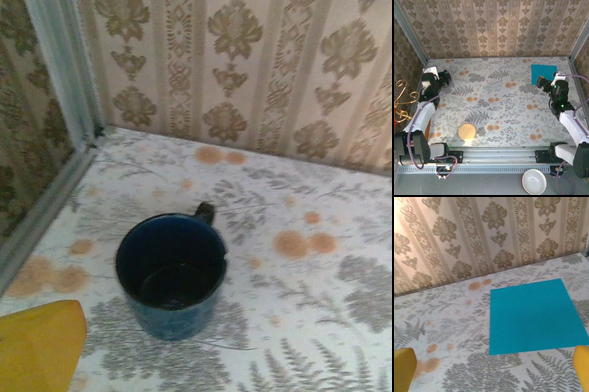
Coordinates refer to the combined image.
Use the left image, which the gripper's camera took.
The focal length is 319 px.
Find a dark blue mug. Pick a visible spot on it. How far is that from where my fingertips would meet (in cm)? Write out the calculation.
Where the fingertips would meet: pixel (242, 312), depth ≈ 9.4 cm
Dark blue mug: pixel (170, 273), depth ≈ 32.9 cm
Forward = object depth − fingertip depth = 32.9 − 9.4 = 23.5 cm
Right of the fingertips ≈ -6.9 cm
Down from the fingertips ≈ 4.6 cm
Distance = √(forward² + right² + down²) = √(23.5² + (-6.9)² + 4.6²) = 24.9 cm
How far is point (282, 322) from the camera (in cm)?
31.7
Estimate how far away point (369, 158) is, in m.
0.493
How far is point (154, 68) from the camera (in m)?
0.439
